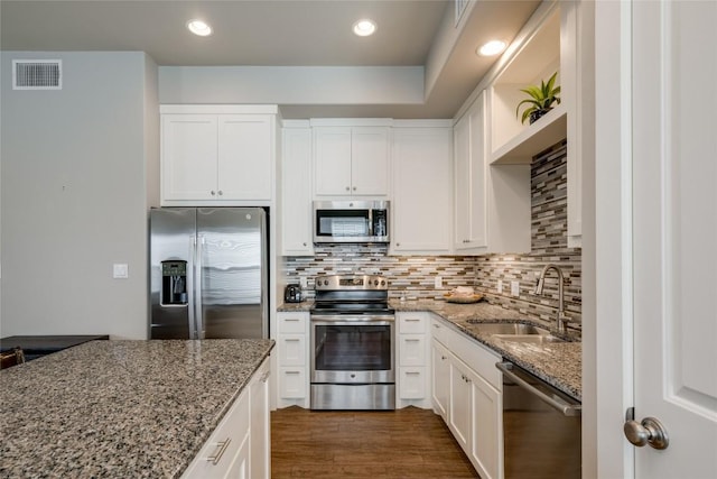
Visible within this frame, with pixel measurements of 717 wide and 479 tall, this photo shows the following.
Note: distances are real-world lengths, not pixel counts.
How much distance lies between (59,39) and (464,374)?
363cm

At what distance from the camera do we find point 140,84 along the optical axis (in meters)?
2.92

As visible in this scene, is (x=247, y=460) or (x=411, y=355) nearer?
(x=247, y=460)

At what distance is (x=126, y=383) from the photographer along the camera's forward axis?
46.7 inches

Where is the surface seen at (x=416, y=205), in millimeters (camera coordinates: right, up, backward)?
(536, 312, -3498)

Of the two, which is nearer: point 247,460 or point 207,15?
point 247,460

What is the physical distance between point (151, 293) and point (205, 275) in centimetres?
43

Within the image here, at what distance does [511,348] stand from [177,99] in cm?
310

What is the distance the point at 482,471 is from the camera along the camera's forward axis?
1.99 m

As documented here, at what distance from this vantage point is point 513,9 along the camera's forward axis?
1871mm

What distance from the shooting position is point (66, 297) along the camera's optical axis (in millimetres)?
2867

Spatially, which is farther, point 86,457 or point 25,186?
point 25,186

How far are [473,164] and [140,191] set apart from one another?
2581 millimetres

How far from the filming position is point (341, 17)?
8.12ft

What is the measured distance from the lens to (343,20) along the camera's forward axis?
2510mm

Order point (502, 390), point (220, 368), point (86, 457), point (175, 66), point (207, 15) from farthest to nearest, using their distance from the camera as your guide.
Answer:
point (175, 66) > point (207, 15) > point (502, 390) > point (220, 368) > point (86, 457)

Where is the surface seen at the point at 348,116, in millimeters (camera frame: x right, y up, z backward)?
(-86, 1114, -3404)

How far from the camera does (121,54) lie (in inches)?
114

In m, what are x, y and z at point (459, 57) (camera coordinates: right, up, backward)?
(0.64, 1.14, -2.36)

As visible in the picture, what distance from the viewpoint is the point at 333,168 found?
3.45 metres

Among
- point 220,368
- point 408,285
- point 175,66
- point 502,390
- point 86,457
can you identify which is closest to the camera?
point 86,457

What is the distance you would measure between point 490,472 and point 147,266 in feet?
8.73

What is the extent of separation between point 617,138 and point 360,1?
2.00 meters
